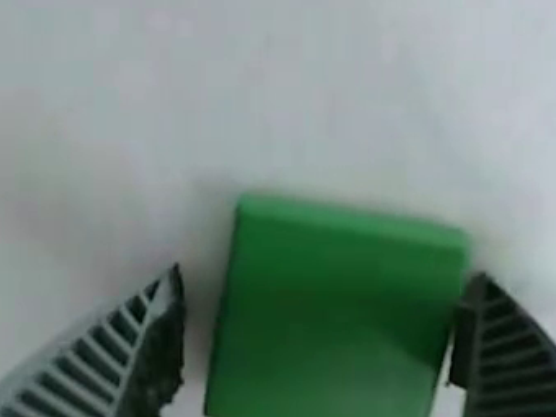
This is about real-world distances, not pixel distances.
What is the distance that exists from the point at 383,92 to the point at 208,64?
2.9 centimetres

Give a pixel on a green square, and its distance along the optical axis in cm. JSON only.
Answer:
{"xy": [329, 321], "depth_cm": 12.6}

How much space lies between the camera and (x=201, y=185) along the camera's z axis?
12.7cm

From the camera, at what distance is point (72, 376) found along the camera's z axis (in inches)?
3.99

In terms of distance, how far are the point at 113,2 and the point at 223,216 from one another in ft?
0.13

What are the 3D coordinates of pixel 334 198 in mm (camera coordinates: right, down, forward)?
(10, -2, 127)

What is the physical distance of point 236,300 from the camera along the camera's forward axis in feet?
0.40

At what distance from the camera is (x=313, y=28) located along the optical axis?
0.12 metres

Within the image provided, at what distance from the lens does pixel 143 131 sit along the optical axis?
12.3 centimetres

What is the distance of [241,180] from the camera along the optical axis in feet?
0.41

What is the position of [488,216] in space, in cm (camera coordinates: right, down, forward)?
(3.5, 0.1, 12.8)

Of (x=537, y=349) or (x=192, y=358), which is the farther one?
(x=192, y=358)

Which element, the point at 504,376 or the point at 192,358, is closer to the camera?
the point at 504,376

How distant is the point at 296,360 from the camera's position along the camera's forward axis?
0.13m

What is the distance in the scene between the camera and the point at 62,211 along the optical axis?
12.8cm

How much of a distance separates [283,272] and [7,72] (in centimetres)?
5.7

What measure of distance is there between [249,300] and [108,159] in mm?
34

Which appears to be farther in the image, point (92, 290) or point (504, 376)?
point (92, 290)
